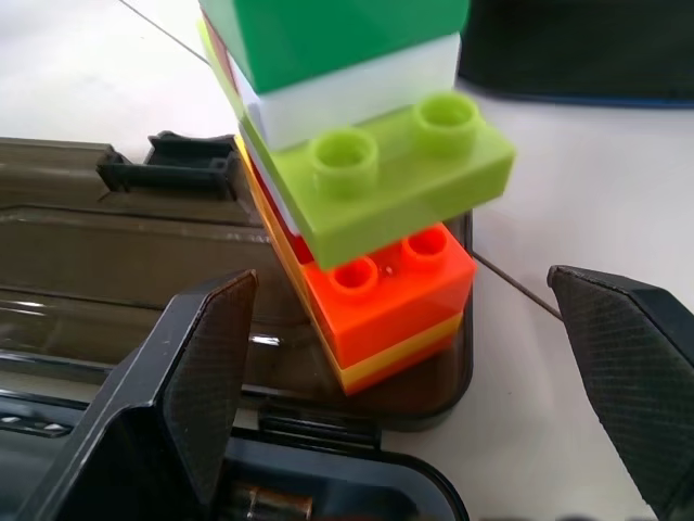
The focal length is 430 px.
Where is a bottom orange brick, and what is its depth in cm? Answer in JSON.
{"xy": [410, 352], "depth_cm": 10.3}
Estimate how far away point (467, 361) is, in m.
0.109
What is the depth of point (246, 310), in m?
0.095
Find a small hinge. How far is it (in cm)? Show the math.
Location: (305, 423)
Edges: (258, 417), (379, 436)
Size in the image = √((379 - 258)² + (436 - 417)²) = 122 px
Real size ≈ 2.8 cm
Distance = focal length × real size / size in the image = 430 × 2.8 / 122 = 9.9 cm
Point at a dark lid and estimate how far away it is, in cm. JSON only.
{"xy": [110, 297], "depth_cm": 12.5}
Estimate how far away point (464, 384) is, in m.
0.104
